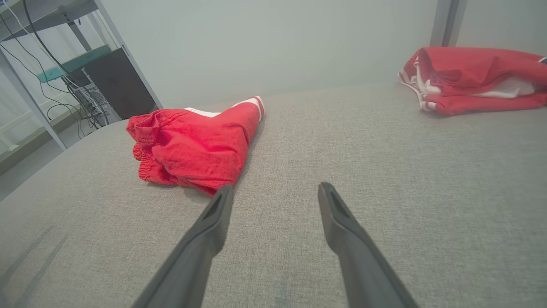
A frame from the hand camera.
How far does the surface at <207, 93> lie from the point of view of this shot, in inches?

It's roughly 31.4 in from the lens.

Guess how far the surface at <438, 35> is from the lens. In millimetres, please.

About 532 mm from the camera.

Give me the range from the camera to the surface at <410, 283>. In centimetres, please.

Estimated at 13.8 cm.

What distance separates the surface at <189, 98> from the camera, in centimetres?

Estimated at 83.1 cm.

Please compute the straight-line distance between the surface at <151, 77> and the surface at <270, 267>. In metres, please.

Looks like 0.894 m.

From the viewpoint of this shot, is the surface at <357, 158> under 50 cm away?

yep

